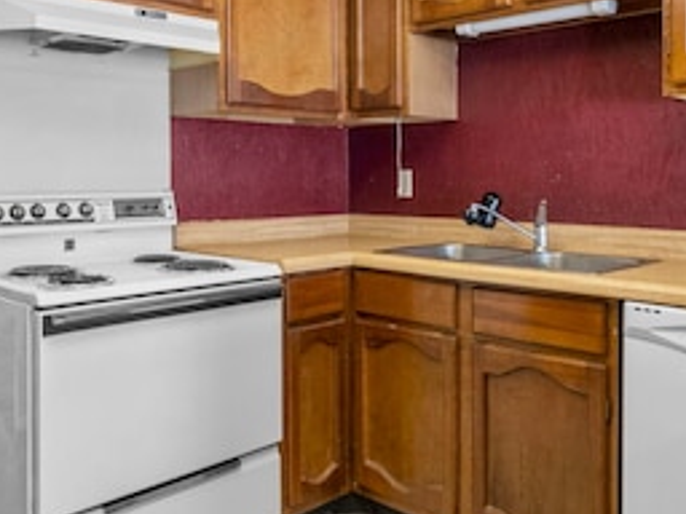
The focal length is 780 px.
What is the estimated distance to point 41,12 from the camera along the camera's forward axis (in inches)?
81.2

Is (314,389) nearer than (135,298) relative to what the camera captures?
No

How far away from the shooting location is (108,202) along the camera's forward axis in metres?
2.66

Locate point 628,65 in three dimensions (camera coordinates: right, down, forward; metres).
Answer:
(0.96, -0.66, 2.62)

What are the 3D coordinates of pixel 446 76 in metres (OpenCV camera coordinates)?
(0.41, -0.73, 3.06)

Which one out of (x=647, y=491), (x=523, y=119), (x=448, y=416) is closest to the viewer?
(x=647, y=491)

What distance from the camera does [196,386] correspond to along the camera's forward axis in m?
2.23

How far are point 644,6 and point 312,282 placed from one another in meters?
1.38

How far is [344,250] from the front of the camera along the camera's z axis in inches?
110

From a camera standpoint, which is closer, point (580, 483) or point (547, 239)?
point (580, 483)

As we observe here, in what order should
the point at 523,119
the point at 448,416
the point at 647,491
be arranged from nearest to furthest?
the point at 647,491
the point at 448,416
the point at 523,119

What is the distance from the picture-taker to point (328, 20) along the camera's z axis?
9.89 feet

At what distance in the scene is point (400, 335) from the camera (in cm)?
257

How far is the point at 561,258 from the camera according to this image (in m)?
2.73

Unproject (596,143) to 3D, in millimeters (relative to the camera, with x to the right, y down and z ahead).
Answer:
(882, -407, 2728)

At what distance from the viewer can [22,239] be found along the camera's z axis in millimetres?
2455

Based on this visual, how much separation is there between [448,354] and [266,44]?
50.8 inches

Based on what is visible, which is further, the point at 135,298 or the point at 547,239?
the point at 547,239

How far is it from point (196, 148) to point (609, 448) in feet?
5.87

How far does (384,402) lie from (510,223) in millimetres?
772

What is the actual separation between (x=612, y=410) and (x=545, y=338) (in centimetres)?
25

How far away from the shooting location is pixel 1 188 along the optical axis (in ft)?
7.91

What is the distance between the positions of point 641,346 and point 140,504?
136cm
